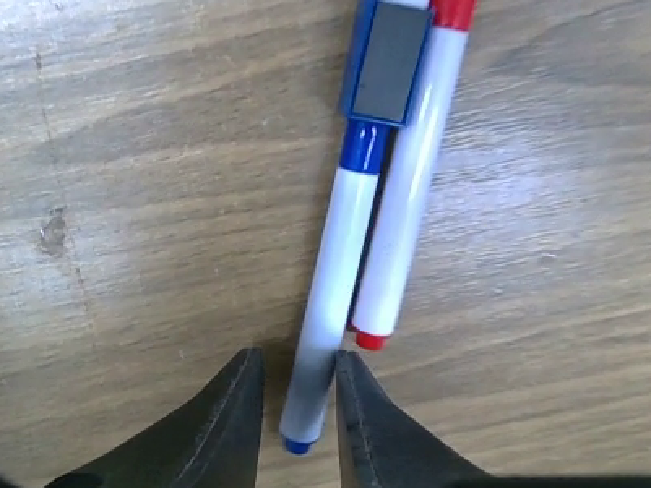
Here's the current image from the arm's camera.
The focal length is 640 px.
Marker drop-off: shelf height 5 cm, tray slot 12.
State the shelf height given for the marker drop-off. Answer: 5 cm
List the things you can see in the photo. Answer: Two markers, one with blue ends and one with red ends, lie on a wooden surface between or near dark gripper fingers.
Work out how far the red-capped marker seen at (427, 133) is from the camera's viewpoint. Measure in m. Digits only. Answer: 0.133
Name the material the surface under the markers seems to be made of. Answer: Wood
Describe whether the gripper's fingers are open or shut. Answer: The gripper's fingers are open, with a gap between them.
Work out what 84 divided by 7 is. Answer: 12
